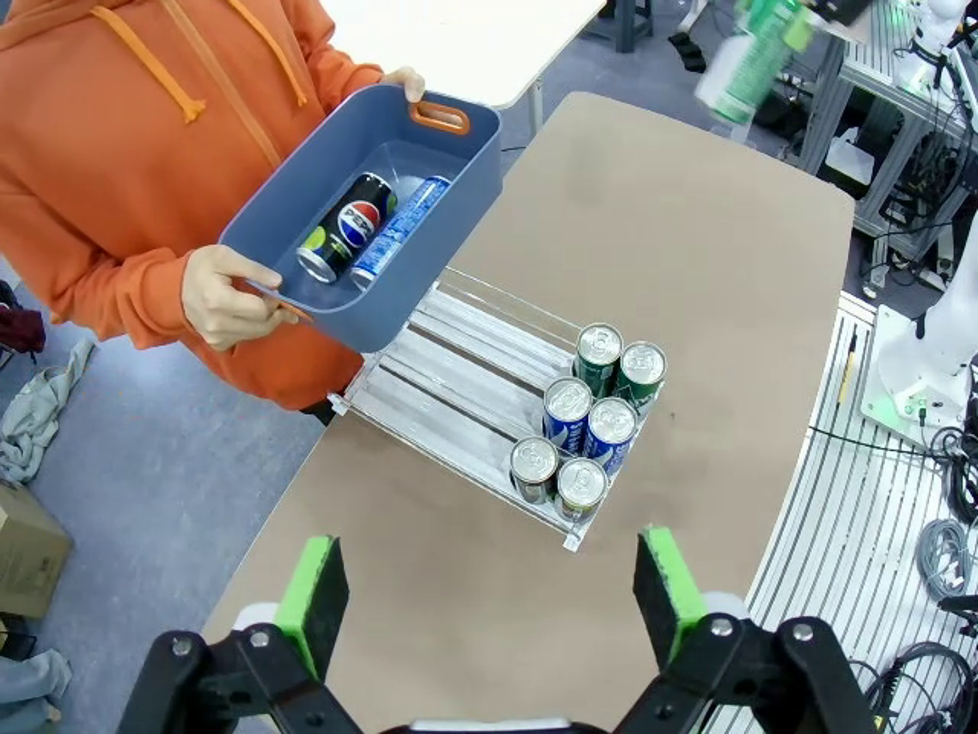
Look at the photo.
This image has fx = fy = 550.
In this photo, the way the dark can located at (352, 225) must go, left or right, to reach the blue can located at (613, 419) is right.
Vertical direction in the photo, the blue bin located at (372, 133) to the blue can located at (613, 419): down.
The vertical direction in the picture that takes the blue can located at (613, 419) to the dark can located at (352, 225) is up.
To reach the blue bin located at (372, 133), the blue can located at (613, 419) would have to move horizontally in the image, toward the left.
